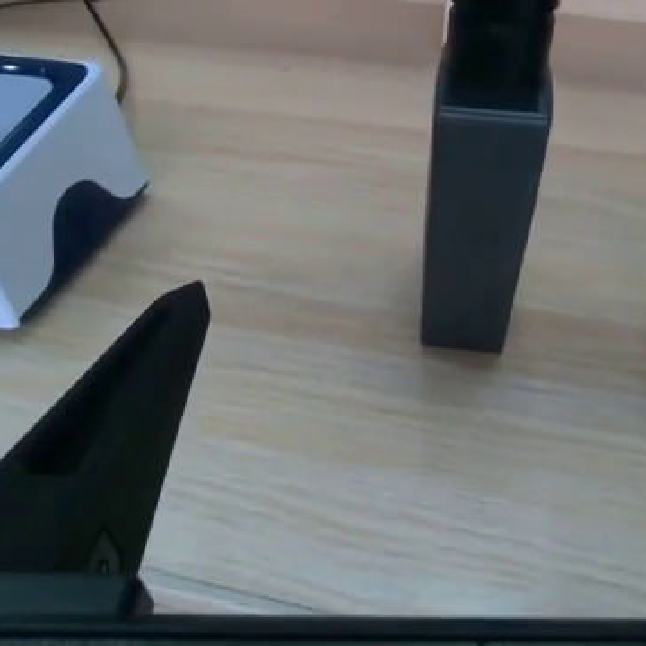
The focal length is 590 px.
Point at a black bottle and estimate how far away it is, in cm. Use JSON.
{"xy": [496, 87], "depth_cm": 16.7}
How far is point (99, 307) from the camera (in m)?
0.257
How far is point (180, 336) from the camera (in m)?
0.106
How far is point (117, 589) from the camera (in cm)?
6.2
